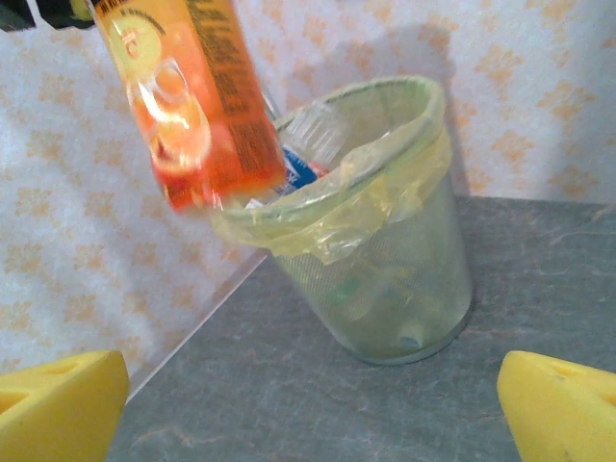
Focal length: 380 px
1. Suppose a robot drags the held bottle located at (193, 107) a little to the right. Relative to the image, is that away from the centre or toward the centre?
toward the centre
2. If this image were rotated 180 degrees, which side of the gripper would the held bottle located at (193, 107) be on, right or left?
right
